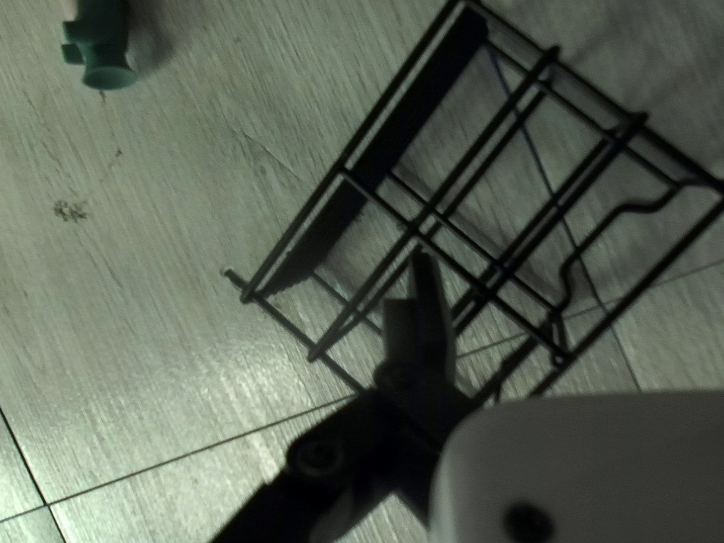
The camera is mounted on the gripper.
Question: How far does the point at 333,314 lie from the point of view of this shot?
A. 3.5 centimetres
B. 23.8 centimetres
C. 6.6 centimetres
D. 12.5 centimetres
Answer: B

Question: Need to know if the point at 105,284 is further from the camera than the point at 532,144.
A. Yes
B. No
Answer: A

Question: distance from camera to the point at 567,246?
A. 12.5 centimetres
B. 20.5 centimetres
C. 7.6 centimetres
Answer: B

Question: What's the depth to the point at 115,218?
A. 56.2 centimetres
B. 12.1 centimetres
C. 26.1 centimetres
D. 121.1 centimetres
Answer: C

Question: What's the 3D distance the point at 105,284 to the point at 683,511?
A. 8.2 centimetres
B. 26.3 centimetres
C. 14.7 centimetres
Answer: B

Question: Camera distance of the point at 683,511?
A. 13.8 centimetres
B. 6.6 centimetres
Answer: B

Question: Along the viewing direction, how far away is the point at 99,52?
A. 198.3 centimetres
B. 22.4 centimetres
C. 46.3 centimetres
D. 95.9 centimetres
Answer: B

